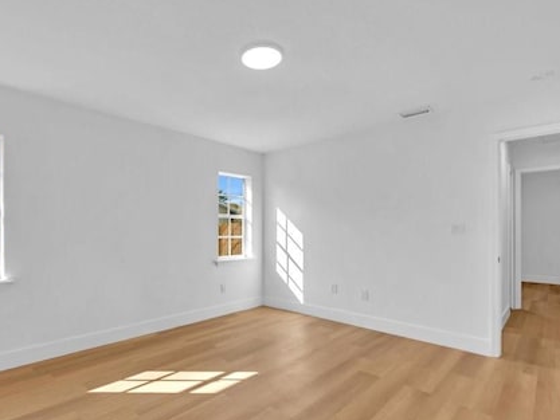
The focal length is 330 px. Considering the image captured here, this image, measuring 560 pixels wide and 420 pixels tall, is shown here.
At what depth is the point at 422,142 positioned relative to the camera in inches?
162

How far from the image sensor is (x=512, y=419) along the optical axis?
2271 millimetres

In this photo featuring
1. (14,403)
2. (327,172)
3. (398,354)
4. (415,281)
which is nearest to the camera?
(14,403)

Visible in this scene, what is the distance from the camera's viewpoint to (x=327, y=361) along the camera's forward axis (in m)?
3.17

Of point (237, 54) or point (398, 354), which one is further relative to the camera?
point (398, 354)

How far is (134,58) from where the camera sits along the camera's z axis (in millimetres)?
2549

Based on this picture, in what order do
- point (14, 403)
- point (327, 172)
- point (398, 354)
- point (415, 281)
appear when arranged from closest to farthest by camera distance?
point (14, 403) → point (398, 354) → point (415, 281) → point (327, 172)

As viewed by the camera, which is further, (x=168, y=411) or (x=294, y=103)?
(x=294, y=103)

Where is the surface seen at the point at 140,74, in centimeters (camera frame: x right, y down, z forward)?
(-119, -113, 280)

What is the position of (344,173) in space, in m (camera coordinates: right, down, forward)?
(0.84, -0.47, 4.74)

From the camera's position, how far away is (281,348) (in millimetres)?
3503

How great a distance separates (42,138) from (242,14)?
2378 millimetres

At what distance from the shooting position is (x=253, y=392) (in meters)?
2.49

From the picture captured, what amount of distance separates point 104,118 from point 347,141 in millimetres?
3054

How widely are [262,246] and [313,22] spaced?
383 cm

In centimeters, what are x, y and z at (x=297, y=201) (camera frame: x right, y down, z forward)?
(23, -10, 517)

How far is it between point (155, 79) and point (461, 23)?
2292mm

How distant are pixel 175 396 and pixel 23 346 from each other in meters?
1.68

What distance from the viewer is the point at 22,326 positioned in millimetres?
2825

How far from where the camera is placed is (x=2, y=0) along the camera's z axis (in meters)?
1.86

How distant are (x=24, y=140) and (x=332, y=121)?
327 centimetres

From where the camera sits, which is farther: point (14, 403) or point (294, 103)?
point (294, 103)

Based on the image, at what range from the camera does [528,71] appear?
3.07 meters
